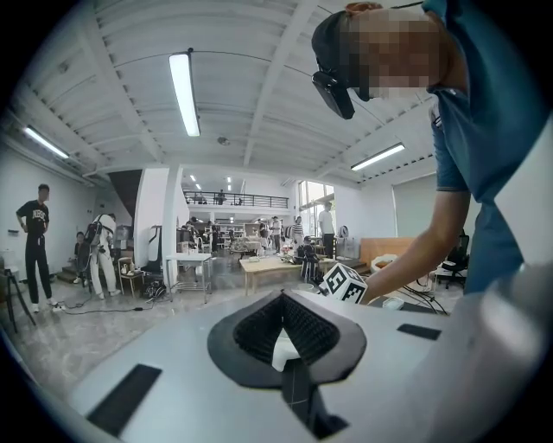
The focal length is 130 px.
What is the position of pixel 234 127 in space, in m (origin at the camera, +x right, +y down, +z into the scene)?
(-0.708, -1.550, 1.806)

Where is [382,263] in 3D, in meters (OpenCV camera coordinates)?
(2.812, 1.115, 2.875)

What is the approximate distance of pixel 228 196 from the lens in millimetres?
4959

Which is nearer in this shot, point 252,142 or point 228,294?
point 252,142

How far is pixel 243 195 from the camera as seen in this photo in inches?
189.45

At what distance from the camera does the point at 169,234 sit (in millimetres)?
2118

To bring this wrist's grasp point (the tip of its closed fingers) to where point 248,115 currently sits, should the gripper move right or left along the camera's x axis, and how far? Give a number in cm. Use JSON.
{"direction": "left", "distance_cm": 44.1}

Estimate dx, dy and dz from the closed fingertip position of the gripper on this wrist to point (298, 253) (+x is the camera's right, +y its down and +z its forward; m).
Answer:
(0.328, 0.451, 1.960)

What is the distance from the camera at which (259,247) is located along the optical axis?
11.922 ft

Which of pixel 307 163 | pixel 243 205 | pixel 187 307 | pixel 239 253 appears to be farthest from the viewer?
pixel 243 205

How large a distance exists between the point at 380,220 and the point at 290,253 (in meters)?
3.27

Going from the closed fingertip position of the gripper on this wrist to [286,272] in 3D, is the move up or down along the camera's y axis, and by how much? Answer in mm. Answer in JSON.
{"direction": "down", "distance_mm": 626}

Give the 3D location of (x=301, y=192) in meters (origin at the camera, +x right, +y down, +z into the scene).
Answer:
(1.009, -1.237, 5.315)

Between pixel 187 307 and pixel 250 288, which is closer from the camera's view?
pixel 187 307

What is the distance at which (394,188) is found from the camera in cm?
307.8

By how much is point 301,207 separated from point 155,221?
494.1cm

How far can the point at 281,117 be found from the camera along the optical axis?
1643 millimetres

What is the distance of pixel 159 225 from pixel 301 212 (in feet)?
16.22

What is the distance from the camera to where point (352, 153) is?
228.5 cm

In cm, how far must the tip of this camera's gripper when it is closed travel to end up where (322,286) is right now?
23.9

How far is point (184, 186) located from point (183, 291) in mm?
3966

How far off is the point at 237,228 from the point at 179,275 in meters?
2.96

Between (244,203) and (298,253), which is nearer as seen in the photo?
(298,253)

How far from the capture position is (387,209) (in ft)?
10.65

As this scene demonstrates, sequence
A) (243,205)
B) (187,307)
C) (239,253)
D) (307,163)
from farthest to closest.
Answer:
(243,205) > (239,253) > (307,163) > (187,307)

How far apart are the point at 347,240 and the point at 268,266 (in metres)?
3.61

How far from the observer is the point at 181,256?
1.98 meters
